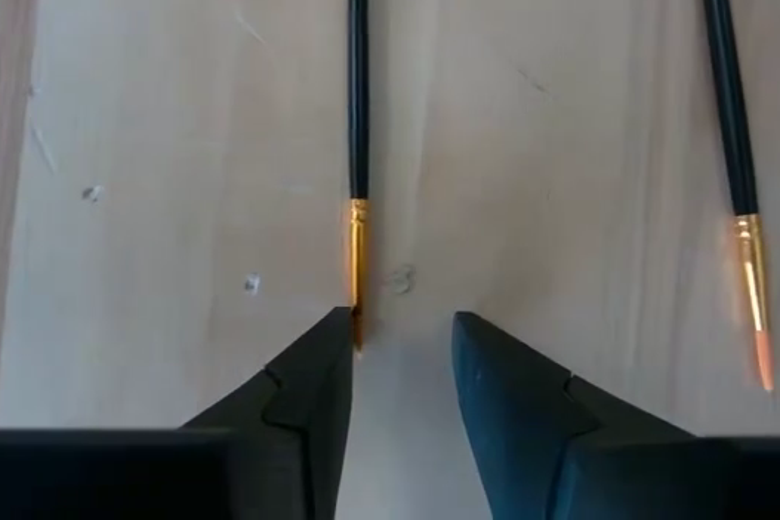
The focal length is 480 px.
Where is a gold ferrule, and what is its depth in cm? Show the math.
Position in the image: (745, 222)
Endpoints: (745, 215), (760, 331)
Apparent span = sqrt((760 - 745)^2 + (331 - 215)^2) = 117 px
Actual span: about 2.6 cm
Depth = focal length * actual span / apparent span = 480 * 2.6 / 117 = 10.7 cm
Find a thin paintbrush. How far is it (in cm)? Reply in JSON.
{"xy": [728, 92], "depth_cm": 10.1}
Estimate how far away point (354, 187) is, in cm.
9.6
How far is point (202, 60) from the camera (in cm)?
9.2
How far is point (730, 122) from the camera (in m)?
0.102
